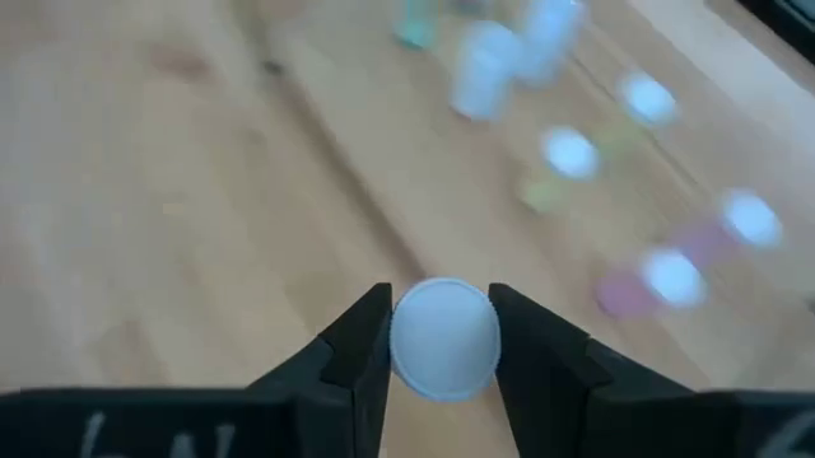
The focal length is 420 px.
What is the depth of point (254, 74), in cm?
36.1
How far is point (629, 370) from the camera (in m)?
0.062
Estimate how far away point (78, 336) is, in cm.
28.7
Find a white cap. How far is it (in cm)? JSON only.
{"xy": [446, 331], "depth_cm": 9.4}
